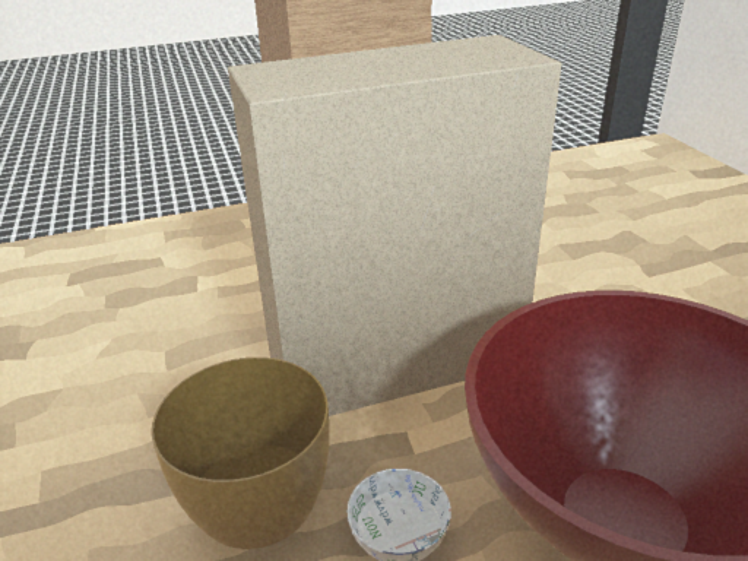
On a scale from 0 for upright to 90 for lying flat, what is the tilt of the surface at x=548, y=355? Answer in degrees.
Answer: 27
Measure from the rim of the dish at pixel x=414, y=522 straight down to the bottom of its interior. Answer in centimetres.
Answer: 1.3
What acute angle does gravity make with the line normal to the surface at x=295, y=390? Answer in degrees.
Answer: 86
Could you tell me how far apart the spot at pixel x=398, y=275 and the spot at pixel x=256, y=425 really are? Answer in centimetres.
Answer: 12.2
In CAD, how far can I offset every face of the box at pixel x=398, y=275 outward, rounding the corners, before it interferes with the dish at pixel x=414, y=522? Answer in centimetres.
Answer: 6.7
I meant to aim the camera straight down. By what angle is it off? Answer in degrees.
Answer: 57
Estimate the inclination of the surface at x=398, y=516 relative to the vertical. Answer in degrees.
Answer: 90
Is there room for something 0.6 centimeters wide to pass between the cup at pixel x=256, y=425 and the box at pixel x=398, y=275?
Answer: Yes
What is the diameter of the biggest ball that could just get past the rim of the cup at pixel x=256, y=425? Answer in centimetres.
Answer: 8.5
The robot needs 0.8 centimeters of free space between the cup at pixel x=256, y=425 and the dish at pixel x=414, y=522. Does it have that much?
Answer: Yes
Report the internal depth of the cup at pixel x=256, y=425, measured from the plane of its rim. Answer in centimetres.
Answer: 5.9
